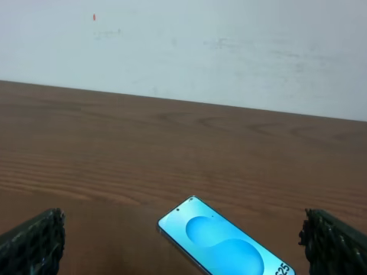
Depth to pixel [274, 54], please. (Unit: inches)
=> 22.2 inches.
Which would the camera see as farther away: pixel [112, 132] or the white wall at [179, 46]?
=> The white wall at [179, 46].
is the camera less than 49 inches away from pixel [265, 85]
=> Yes.
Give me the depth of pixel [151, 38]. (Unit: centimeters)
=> 54.3 centimeters.
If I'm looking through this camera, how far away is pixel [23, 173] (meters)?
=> 0.337 meters.
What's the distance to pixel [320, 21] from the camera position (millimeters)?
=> 531 millimeters.
